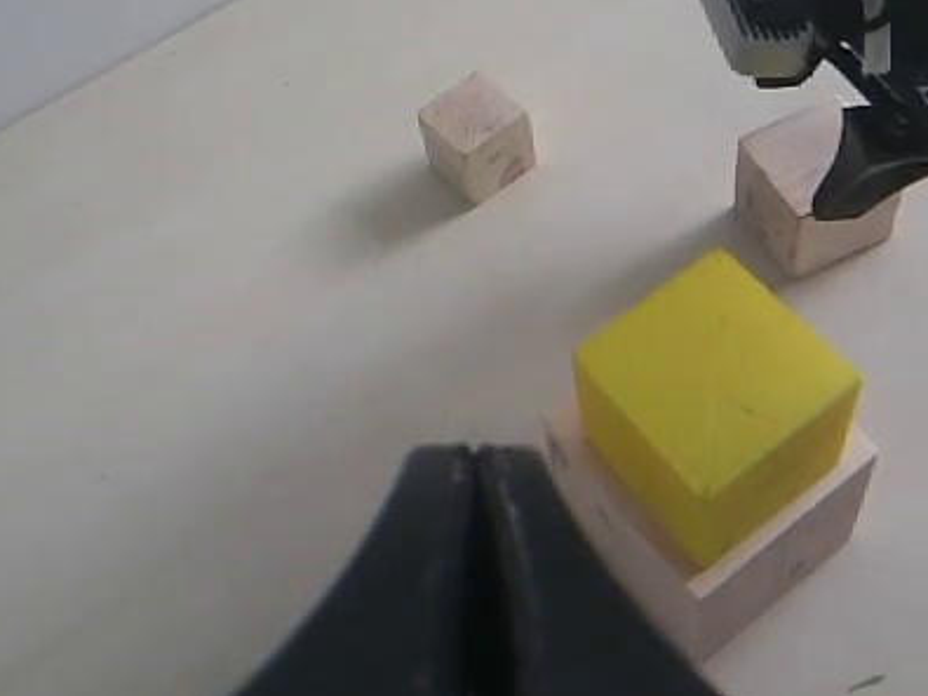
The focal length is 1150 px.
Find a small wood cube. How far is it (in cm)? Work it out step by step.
Position in the image: (478, 135)
Opposite edges: (445, 90), (508, 184)
Size in pixels = √((508 - 445)² + (184 - 90)²) = 113 px
Physical size ≈ 5.4 cm
Depth = focal length × physical size / size in pixels = 1150 × 5.4 / 113 = 55.0 cm
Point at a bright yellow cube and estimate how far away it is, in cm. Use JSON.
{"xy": [713, 391], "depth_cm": 33.2}
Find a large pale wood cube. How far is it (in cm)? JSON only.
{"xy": [788, 541], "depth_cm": 38.3}
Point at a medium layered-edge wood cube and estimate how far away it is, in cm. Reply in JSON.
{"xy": [788, 191], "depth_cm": 48.1}
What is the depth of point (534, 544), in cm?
9.4
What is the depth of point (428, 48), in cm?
63.0
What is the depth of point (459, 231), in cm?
55.4
